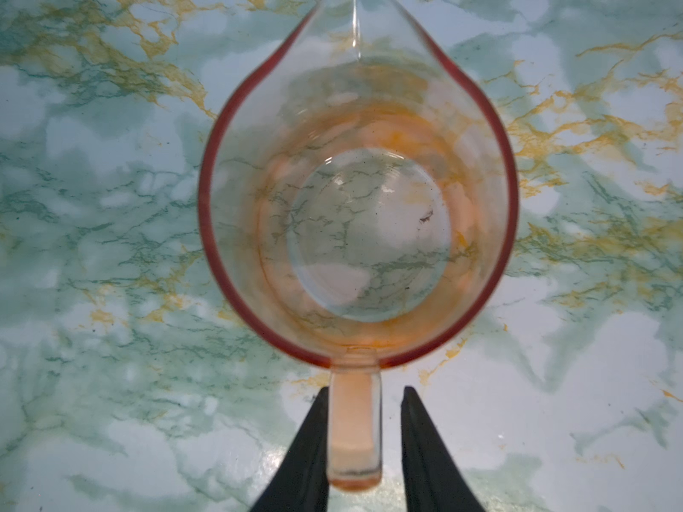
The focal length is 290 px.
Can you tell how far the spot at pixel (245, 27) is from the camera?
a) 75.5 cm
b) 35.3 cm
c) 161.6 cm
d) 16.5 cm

d)

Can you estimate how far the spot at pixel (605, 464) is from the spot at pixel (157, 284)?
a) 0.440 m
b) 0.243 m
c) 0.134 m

b)

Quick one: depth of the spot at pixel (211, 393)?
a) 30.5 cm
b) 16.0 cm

b)

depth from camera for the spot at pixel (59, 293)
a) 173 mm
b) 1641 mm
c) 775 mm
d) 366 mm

a)

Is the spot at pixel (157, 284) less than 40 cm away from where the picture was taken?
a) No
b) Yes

b)

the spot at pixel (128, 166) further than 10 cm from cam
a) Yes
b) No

a)

